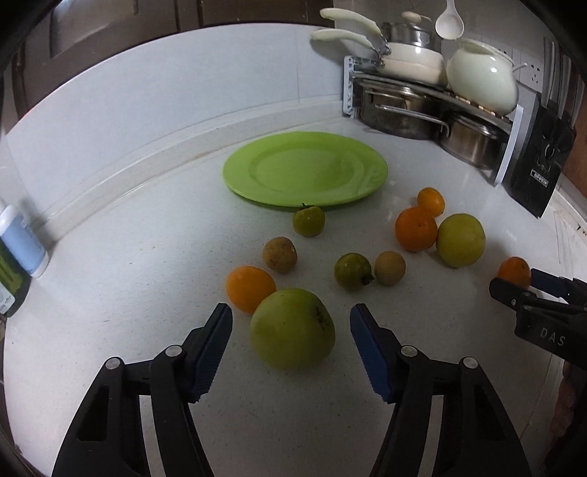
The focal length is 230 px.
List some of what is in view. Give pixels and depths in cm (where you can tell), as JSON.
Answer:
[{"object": "soap bottle", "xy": [22, 241]}, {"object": "small orange", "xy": [250, 288], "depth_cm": 14.8}, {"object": "pot rack", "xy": [448, 97], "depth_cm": 26.4}, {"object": "large green apple", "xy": [292, 333], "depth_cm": 10.7}, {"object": "green plate", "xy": [304, 169], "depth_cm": 29.7}]

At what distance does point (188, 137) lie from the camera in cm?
34.0

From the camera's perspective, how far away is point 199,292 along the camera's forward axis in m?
0.178

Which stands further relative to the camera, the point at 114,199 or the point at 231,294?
the point at 114,199

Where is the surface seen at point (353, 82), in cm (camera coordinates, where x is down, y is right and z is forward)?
(-39.7, 14.9, 41.7)

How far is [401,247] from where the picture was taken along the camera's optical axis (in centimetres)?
19.8

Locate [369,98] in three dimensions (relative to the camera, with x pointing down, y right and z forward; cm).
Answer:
(-32.7, 17.1, 39.1)

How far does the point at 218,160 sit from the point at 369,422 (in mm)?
400

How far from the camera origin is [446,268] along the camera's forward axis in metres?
0.177

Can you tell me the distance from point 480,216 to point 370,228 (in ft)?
0.593

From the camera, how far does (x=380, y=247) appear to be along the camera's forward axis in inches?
7.89

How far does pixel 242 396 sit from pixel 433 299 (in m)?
0.163

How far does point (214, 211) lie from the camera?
25.3 centimetres

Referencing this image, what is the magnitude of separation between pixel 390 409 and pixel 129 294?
0.784ft

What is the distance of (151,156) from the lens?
315 mm

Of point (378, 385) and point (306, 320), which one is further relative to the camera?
point (306, 320)

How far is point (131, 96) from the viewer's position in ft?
0.767

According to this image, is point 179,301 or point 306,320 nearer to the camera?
point 306,320
